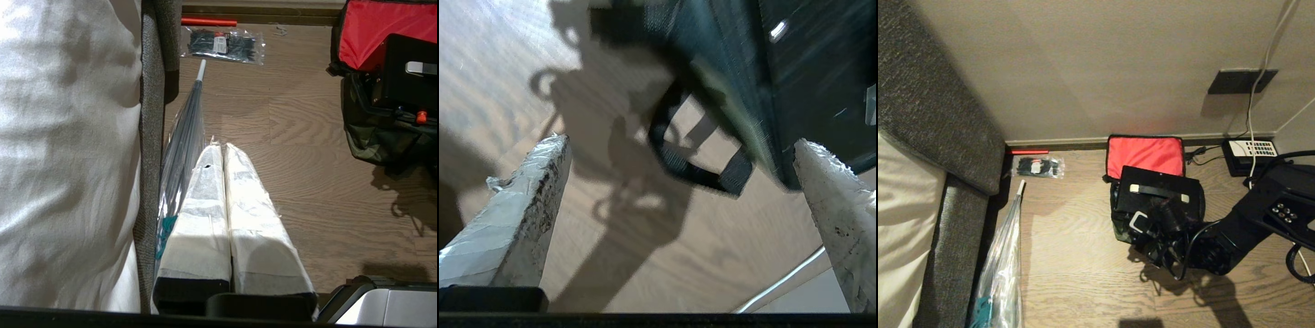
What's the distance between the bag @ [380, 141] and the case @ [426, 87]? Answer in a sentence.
It's about 140 millimeters.
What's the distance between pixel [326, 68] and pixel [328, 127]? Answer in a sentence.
It's about 176 millimeters.
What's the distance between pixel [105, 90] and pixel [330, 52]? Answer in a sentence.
It's about 752 millimeters.
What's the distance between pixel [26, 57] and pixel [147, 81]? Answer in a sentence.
It's about 281 millimeters.
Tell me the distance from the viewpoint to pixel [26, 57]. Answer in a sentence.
Its depth is about 151 millimeters.
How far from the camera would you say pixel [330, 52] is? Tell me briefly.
Somewhere near 837 millimeters.
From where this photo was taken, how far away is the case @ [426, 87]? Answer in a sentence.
The camera is 638 millimeters from the case @ [426, 87].
